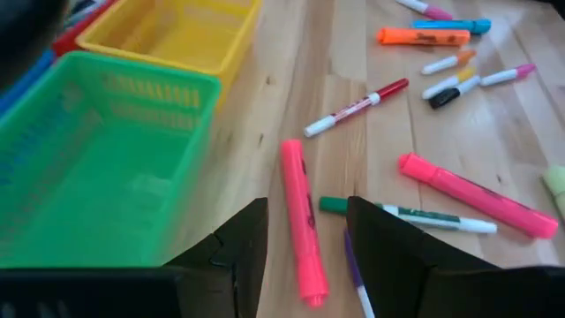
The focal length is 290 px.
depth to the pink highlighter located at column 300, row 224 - 19.2 cm
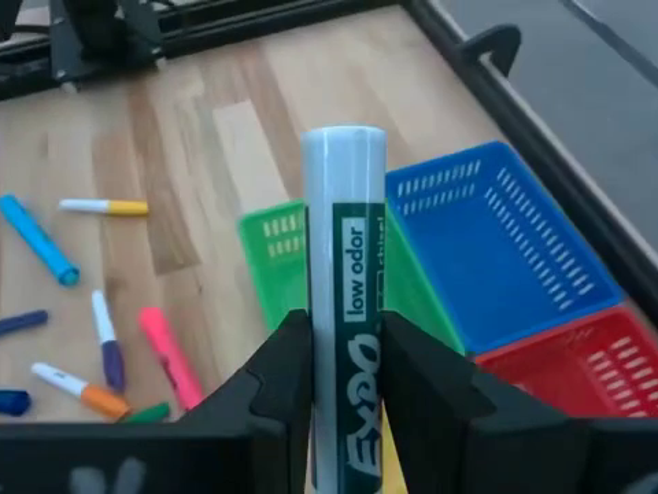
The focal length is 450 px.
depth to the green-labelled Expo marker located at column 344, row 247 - 9.1 cm
